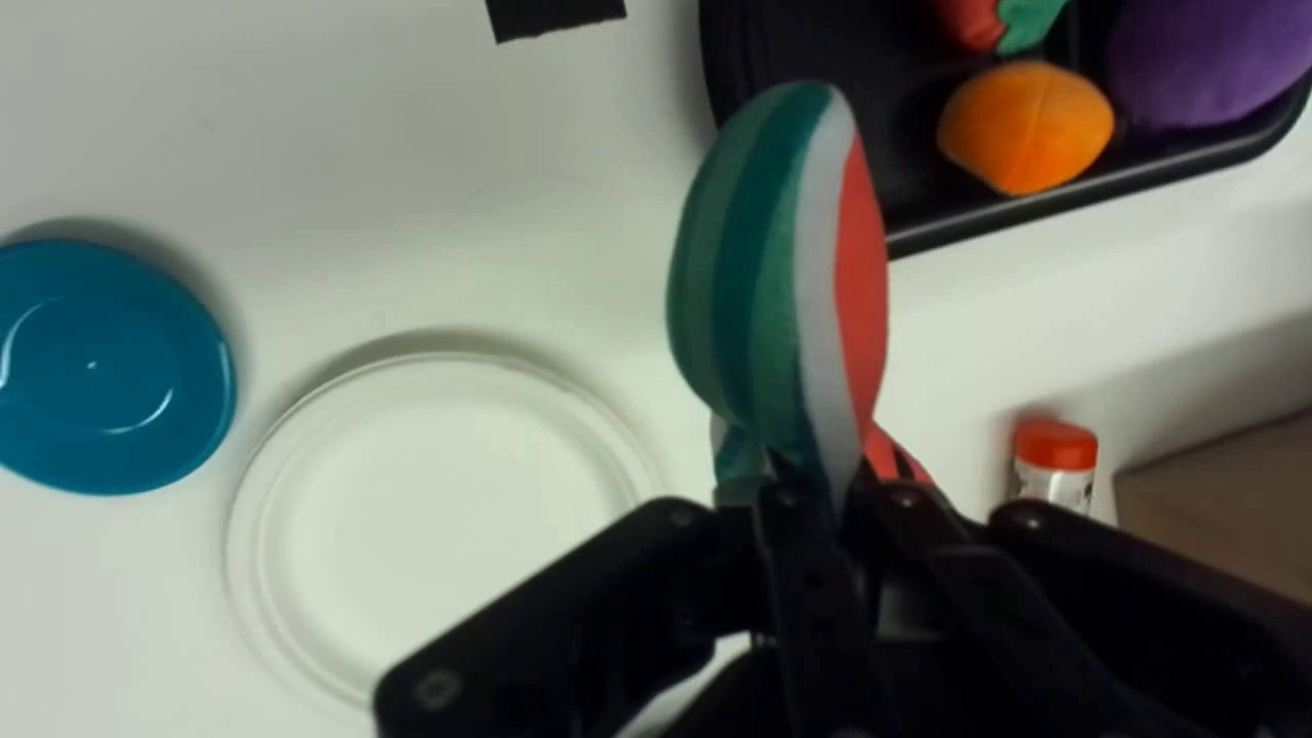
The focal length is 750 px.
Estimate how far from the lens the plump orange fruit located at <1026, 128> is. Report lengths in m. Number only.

0.273

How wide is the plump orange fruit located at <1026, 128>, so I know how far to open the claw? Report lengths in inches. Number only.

2.2

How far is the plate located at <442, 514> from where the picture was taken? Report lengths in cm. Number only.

32.1

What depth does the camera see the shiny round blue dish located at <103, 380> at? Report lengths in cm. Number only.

28.1

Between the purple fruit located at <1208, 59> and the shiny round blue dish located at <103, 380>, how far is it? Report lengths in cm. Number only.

42.1

